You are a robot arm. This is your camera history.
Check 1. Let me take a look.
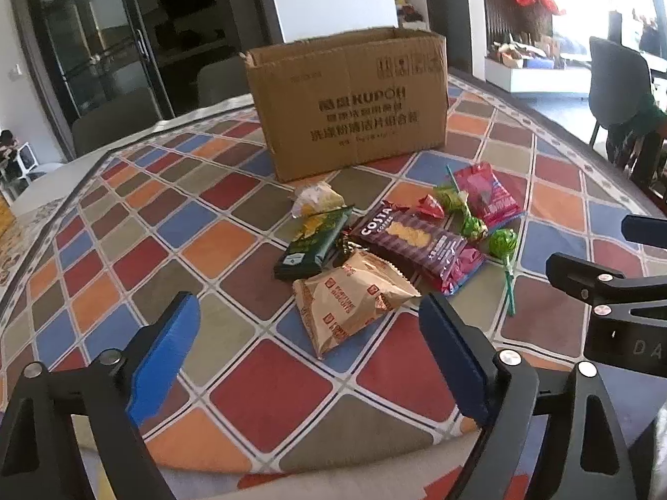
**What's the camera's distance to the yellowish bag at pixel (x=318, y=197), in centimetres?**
29

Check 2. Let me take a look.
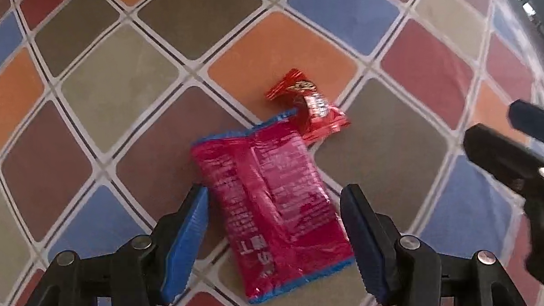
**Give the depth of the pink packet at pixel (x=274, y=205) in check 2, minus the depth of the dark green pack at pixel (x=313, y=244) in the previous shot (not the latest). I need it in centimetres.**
-14

